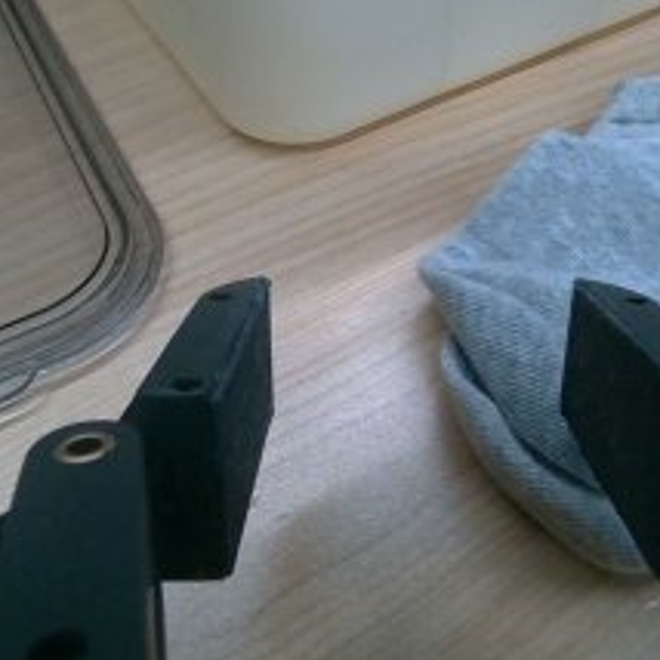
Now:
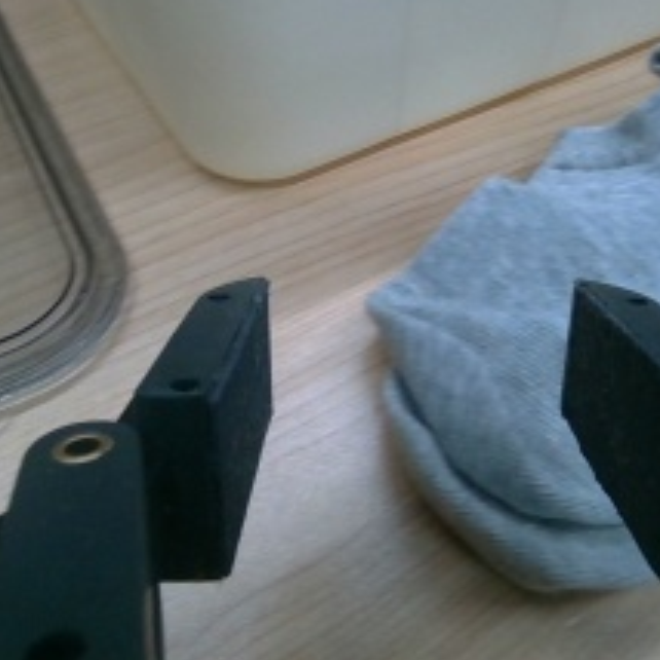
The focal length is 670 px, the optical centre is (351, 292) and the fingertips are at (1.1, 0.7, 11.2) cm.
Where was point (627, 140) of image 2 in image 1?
out of view
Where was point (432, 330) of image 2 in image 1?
[492, 294]
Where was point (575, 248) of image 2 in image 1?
[642, 205]
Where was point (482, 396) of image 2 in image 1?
[550, 362]
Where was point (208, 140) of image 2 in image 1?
[242, 106]
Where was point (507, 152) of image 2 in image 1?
[561, 107]
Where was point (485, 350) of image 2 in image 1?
[551, 313]
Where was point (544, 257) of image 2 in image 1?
[608, 215]
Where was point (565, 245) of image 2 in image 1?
[631, 202]
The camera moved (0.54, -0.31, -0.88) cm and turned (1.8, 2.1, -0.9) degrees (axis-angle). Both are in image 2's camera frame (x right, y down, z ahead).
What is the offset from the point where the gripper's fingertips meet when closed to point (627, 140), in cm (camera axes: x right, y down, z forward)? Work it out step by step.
Same point in image 1: out of view, so can't triangulate
Depth ≈ 18.0 cm
Right of the camera = (x − centre x) × depth / focal length = (627 − 351) × 18.0 / 670 = 7.4 cm
Down from the camera = (y − centre y) × depth / focal length = (140 − 292) × 18.0 / 670 = -4.1 cm
From the fingertips = (right, down, depth) − fingertips = (7.4, -4.1, 18.0) − (1.1, 0.7, 11.2) = (6.3, -4.8, 6.8) cm
Would closing now pinch that exact spot? no
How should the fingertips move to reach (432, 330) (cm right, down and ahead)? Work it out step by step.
Same point in image 1: (492, 294)
Lens distortion: small
Without the rotation = (492, 294) rotated by (-1.8, -2.1, 0.9) degrees = (466, 317)
Disparity in x = 466 − 432 = 34 px
Pixels from centre = 466 − 351 = 115 px
Depth = (focal length × move right − pixels from centre × move ahead) / disparity = (670 × 0.54 − 115 × (-0.88)) / 34 = (361.8 − (-101.2)) / 34 = 463 / 34 = 13.6 cm
Right of the camera = (x − centre x) × depth / focal length = (432 − 351) × 13.6 / 670 = 1.6 cm
Down from the camera = (y − centre y) × depth / focal length = (330 − 292) × 13.6 / 670 = 0.8 cm
From the fingertips = (right, down, depth) − fingertips = (1.6, 0.8, 13.6) − (1.1, 0.7, 11.2) = (0.5, 0.1, 2.4) cm
Would closing now pinch that exact spot? no
